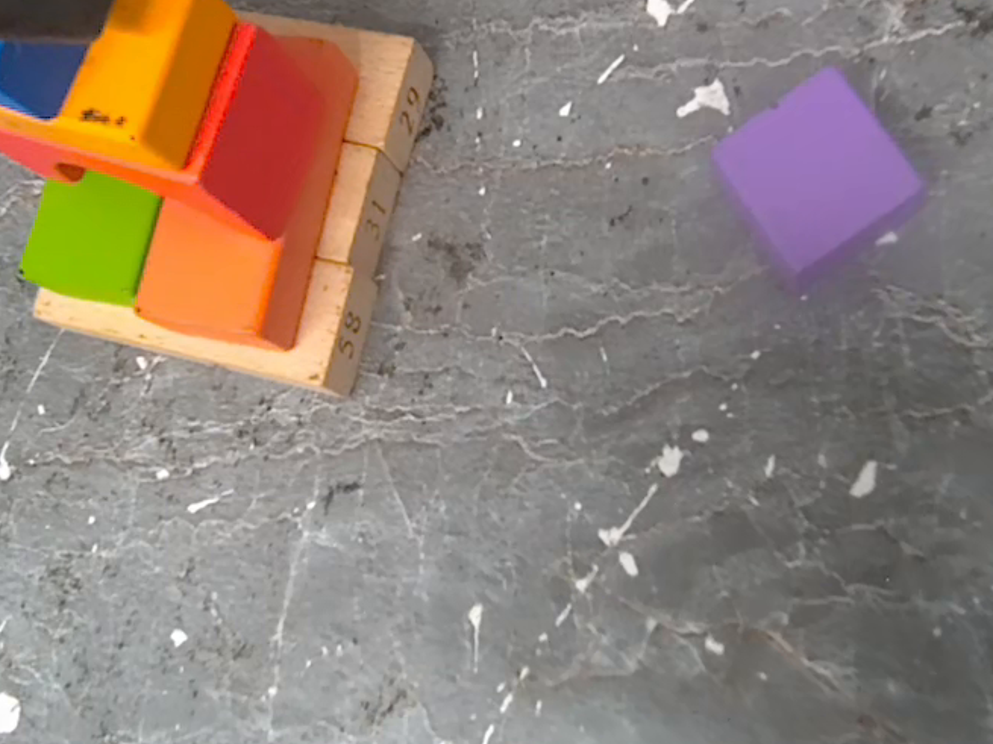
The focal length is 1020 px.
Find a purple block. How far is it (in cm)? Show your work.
Position in the image: (819, 175)
Edge pixels: (767, 109), (863, 245)
Span in pixels = √((863 − 767)² + (245 − 109)²) = 166 px
True span ≈ 3.1 cm
Depth = focal length × true span / span in pixels = 1020 × 3.1 / 166 = 19.0 cm
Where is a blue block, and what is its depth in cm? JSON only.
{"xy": [20, 75], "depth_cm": 15.9}
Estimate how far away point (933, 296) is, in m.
0.196
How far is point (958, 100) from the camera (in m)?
0.205
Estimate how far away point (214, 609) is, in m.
0.215
